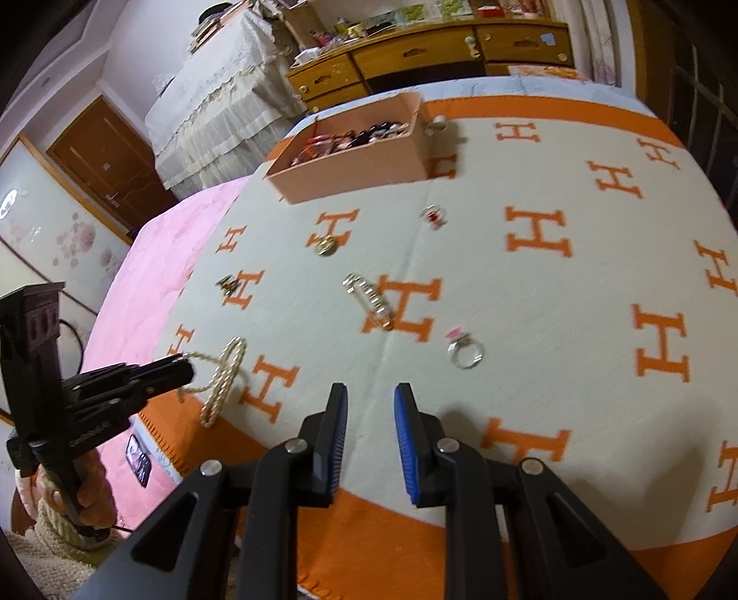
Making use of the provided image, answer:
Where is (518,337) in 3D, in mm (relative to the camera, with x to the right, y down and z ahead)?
(82, 11, 141)

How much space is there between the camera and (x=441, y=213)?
203 mm

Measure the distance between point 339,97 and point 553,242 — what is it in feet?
4.117

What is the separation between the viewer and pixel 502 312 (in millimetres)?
151

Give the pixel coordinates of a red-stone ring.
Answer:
(434, 216)

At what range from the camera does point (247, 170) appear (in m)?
1.398

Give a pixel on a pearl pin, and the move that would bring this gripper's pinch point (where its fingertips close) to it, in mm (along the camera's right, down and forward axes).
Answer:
(369, 300), offset (-1, -48, 63)

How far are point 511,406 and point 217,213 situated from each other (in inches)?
35.70

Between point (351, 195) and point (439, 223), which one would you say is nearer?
point (439, 223)

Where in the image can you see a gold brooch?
[325, 247]

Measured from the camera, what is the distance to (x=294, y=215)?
0.287 m

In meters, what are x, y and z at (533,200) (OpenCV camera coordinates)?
(0.124, -0.089, 0.175)

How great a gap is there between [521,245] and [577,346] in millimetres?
77

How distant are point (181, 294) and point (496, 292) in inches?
15.11

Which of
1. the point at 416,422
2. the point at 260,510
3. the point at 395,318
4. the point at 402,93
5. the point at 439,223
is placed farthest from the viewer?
the point at 402,93

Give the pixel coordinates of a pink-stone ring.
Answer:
[466,351]

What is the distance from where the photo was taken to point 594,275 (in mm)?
133

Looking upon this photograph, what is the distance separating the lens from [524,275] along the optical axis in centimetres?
15.4

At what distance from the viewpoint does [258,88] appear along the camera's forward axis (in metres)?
0.915

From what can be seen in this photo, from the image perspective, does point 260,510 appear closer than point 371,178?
Yes

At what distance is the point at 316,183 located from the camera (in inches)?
10.41
